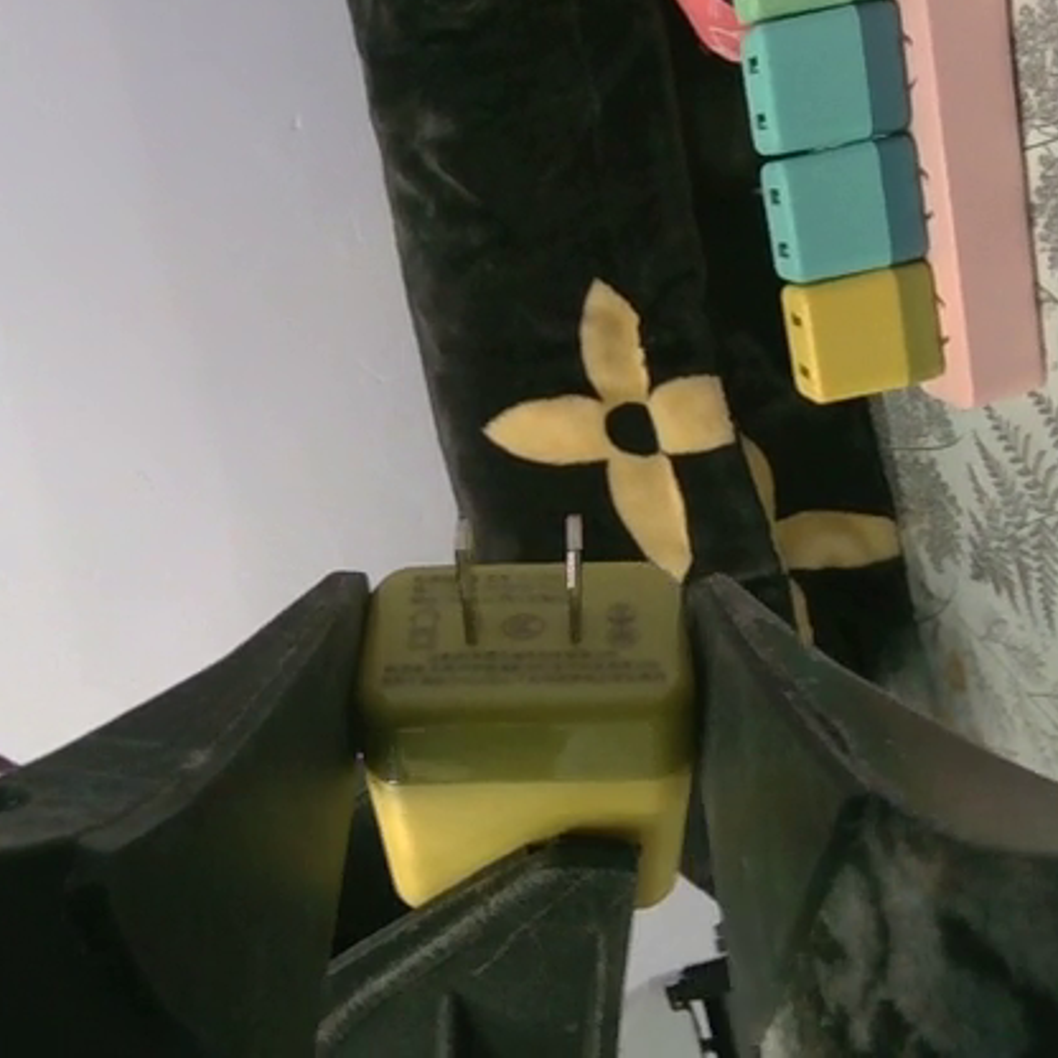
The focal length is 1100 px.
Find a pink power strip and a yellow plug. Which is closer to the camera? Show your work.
Pink power strip: pixel (949, 13), depth ≈ 32.9 cm
Yellow plug: pixel (522, 657), depth ≈ 13.0 cm
Comparison: 13.0 < 32.9
Closer: yellow plug
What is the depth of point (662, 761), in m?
0.130
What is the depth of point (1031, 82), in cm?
33.2
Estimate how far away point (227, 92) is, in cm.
80.1
